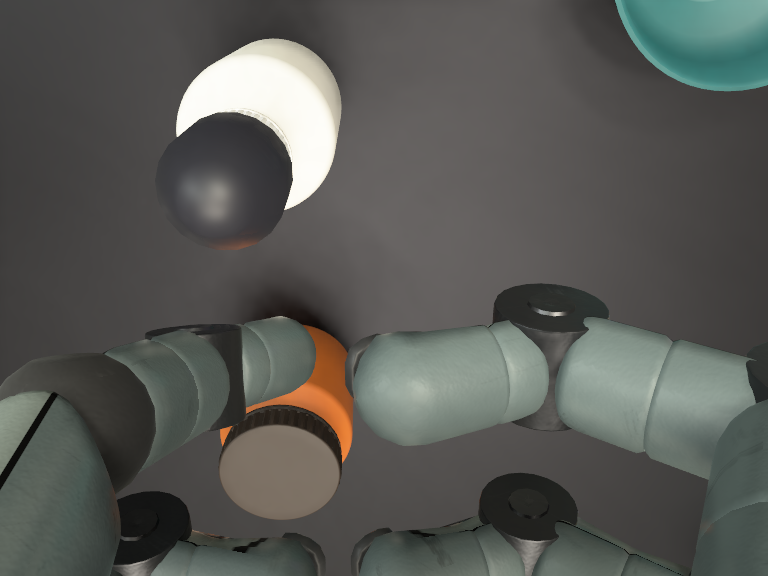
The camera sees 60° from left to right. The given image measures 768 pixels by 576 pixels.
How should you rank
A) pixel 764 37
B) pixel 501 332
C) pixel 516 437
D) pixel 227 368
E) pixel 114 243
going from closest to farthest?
pixel 501 332, pixel 227 368, pixel 764 37, pixel 114 243, pixel 516 437

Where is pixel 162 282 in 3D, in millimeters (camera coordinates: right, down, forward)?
(-135, -3, 404)

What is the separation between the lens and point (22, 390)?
75 mm

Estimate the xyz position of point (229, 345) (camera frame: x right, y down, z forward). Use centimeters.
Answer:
(-2.6, 1.0, 11.1)

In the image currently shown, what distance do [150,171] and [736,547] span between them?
1.207 ft

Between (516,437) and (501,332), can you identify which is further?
(516,437)

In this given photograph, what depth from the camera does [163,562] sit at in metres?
0.101

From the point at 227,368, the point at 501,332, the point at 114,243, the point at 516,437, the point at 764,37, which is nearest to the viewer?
the point at 501,332

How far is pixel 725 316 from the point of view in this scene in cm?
42.5

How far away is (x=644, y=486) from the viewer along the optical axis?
482mm

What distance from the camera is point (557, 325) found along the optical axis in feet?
0.294

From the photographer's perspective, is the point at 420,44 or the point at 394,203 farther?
the point at 394,203

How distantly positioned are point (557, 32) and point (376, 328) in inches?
7.87

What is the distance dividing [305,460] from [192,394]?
0.255 meters

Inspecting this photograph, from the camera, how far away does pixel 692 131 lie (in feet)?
1.226

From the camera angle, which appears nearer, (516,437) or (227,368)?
(227,368)

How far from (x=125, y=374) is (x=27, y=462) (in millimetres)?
20

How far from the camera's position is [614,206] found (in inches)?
15.40

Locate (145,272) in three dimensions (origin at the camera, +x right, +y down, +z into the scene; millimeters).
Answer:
(-144, -9, 401)

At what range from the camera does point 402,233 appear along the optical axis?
39.5 centimetres

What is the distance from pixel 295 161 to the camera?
265 millimetres

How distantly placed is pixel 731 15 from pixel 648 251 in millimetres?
135

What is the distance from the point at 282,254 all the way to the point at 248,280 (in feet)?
0.090
